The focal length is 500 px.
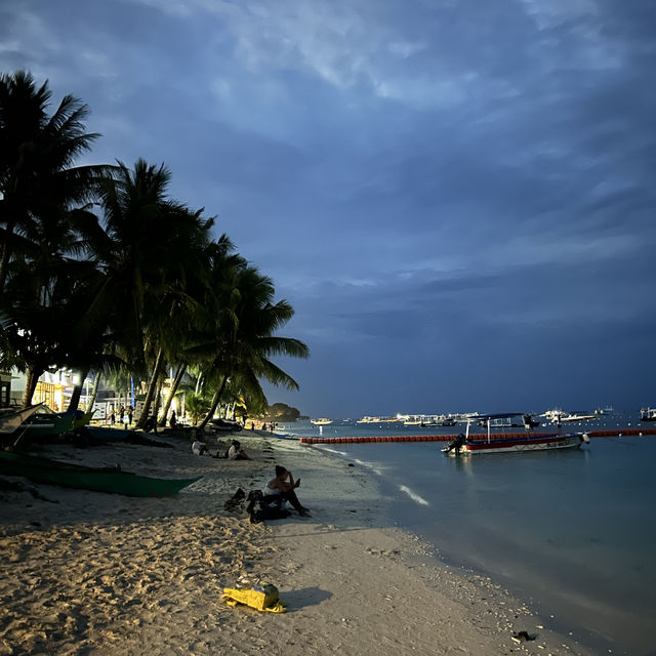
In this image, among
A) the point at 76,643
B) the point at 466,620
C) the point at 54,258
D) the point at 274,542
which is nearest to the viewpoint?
the point at 76,643

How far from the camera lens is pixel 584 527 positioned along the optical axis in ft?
45.4

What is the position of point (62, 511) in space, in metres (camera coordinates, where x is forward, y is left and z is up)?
(8.24, 4.35, -3.01)

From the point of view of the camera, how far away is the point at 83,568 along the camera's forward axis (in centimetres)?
608

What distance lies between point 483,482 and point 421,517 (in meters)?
10.7

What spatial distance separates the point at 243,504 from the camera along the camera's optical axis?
35.7ft

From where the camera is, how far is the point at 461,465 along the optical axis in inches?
1234

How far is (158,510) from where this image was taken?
9469 mm

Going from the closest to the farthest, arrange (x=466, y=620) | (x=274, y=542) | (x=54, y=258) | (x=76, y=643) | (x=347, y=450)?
(x=76, y=643)
(x=466, y=620)
(x=274, y=542)
(x=54, y=258)
(x=347, y=450)

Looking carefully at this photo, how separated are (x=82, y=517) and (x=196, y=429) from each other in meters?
19.9

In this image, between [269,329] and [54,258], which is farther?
[269,329]

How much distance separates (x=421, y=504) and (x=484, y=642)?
10785 millimetres

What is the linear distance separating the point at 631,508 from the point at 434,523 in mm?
8894

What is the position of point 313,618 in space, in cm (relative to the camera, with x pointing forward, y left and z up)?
(541, 16, -311)

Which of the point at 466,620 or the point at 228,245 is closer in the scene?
the point at 466,620

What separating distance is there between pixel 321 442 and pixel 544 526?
42.2 metres

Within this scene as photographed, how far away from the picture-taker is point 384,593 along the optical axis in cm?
663

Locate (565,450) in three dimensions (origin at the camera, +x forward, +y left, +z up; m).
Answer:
(42.47, -19.98, -10.31)

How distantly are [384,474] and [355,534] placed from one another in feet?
52.8

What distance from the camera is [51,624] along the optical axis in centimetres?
459

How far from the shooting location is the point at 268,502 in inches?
406

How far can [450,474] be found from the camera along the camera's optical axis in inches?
1053
